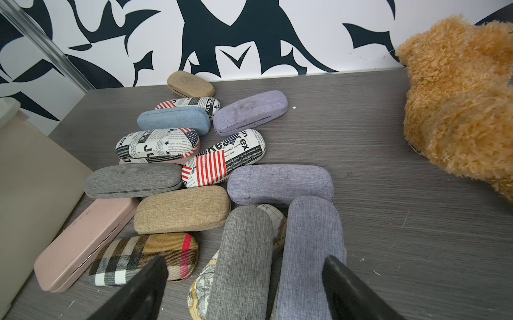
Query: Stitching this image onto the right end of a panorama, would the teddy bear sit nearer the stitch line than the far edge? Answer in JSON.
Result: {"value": "no"}
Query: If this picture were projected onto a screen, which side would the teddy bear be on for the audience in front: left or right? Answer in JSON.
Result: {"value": "right"}
